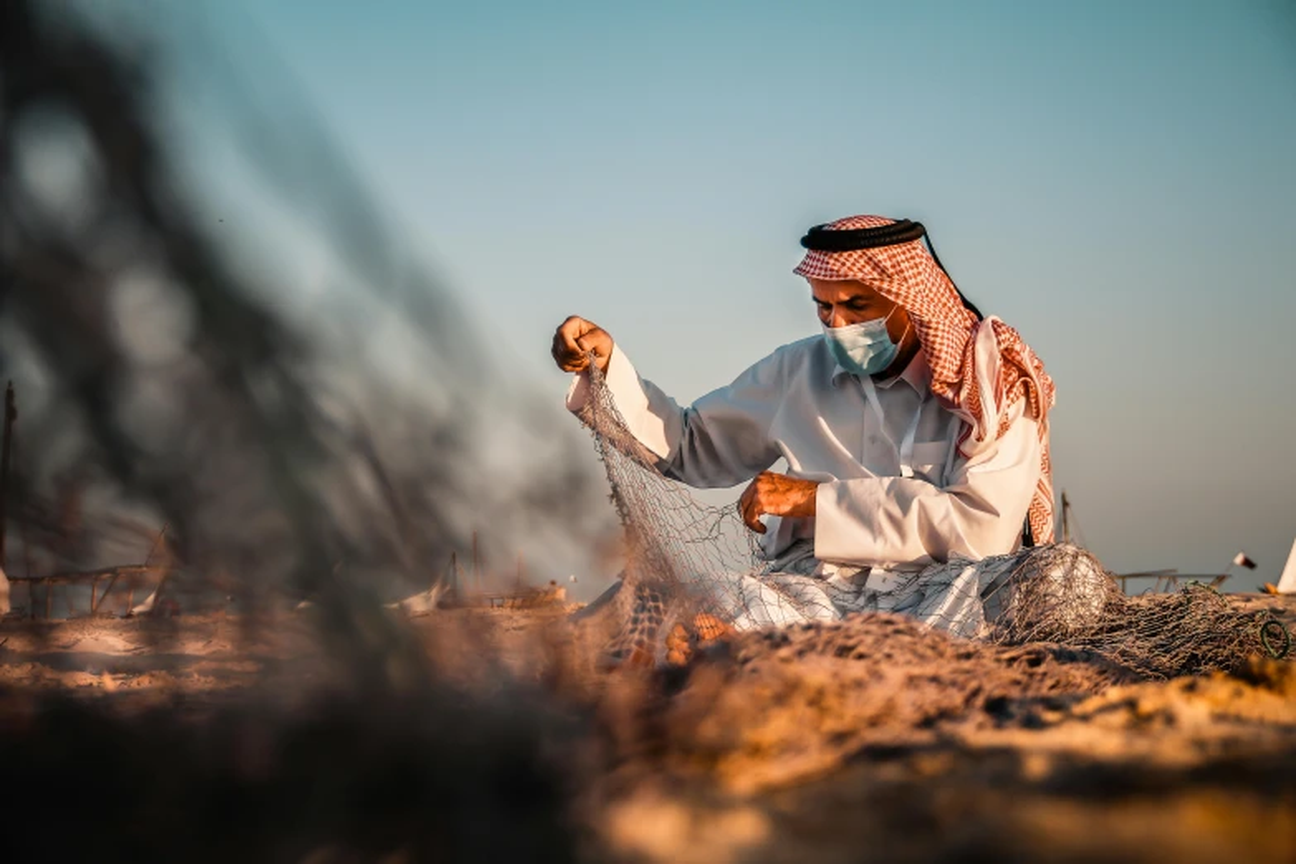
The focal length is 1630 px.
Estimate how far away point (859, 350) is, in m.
3.73
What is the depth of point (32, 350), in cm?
229.0
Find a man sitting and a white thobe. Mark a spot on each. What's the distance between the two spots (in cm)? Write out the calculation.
Man sitting: at (861, 434), depth ≈ 381.8 cm
White thobe: at (843, 456), depth ≈ 379.1 cm
Offset in the image plane ≈ 6.8 cm
Depth offset = 381.8 - 379.1 = 2.7 cm
Total distance = sqrt(offset in the image plane^2 + depth offset^2) = sqrt(6.8^2 + 2.7^2) = 7.3 cm
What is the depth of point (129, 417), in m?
2.28
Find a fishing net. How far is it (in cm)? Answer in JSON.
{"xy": [952, 596], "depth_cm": 333.6}
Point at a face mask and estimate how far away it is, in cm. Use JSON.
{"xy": [863, 345], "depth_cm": 372.4}
